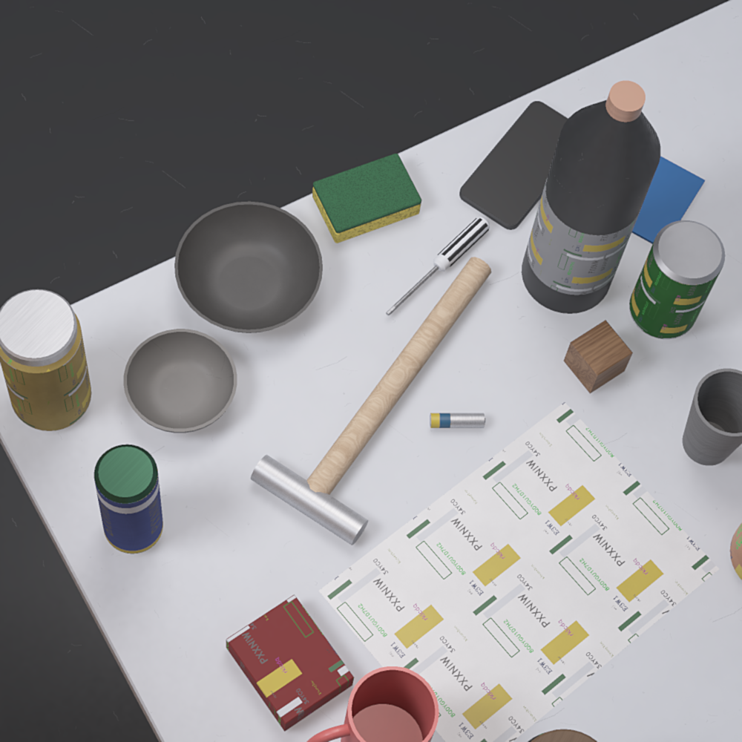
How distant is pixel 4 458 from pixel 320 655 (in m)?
0.887

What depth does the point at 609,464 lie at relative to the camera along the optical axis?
173.0 cm

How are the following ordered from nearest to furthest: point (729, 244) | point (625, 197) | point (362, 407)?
point (625, 197) → point (362, 407) → point (729, 244)

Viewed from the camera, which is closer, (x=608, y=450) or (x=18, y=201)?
(x=608, y=450)

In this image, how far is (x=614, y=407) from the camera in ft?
5.758

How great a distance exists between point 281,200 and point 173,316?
0.819m

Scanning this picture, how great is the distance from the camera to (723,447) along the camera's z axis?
5.515 ft

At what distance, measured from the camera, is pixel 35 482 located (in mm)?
1686

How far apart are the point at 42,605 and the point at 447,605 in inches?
31.34

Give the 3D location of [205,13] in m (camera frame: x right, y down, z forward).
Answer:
(-0.238, -0.512, 2.681)

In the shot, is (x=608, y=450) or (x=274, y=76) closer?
(x=608, y=450)

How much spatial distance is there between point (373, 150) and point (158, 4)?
0.387 metres

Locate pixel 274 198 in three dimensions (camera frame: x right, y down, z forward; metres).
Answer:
(-0.132, -0.236, 2.561)

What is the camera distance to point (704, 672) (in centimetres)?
165.3

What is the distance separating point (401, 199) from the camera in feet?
5.917

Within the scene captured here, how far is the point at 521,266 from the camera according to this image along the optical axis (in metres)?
1.808

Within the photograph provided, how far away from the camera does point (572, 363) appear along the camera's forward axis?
1757 mm
